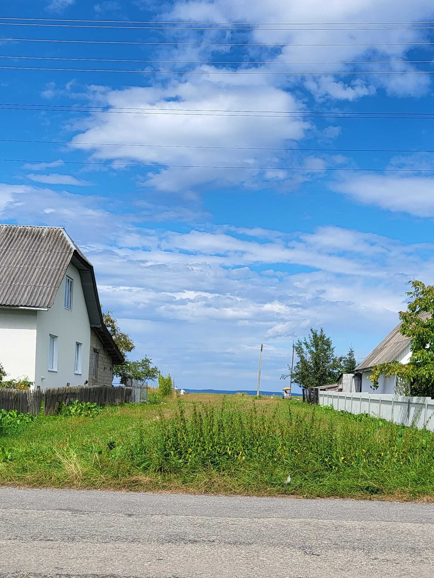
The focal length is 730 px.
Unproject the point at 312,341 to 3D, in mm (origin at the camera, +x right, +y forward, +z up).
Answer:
(9013, 68026, -5004)

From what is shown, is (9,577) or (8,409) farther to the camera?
(8,409)

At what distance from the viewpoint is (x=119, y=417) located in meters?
25.3

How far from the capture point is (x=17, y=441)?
16.4 m

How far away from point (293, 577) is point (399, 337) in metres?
44.4

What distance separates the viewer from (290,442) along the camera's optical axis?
12.8 m

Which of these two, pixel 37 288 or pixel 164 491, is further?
pixel 37 288

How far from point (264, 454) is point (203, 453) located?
1.06 m

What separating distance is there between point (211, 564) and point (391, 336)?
156 ft

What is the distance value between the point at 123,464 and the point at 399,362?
19057mm

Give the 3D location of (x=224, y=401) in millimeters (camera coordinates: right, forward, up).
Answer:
(159, 15885, -2496)

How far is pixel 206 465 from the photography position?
1217cm

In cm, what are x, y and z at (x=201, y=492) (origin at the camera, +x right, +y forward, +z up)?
(-25, 1108, -318)

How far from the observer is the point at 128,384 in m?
52.0

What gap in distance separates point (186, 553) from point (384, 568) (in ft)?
5.93

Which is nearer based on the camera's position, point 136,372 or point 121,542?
point 121,542

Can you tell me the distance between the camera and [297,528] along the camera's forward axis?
7.85 meters

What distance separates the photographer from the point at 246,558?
6.31 metres

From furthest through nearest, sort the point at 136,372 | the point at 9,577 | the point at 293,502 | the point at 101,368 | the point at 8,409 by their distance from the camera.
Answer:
the point at 136,372
the point at 101,368
the point at 8,409
the point at 293,502
the point at 9,577

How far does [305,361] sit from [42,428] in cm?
5018

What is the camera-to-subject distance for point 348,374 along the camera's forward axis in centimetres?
5597

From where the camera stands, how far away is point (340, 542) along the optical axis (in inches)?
281

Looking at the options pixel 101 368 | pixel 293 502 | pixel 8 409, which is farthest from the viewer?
pixel 101 368
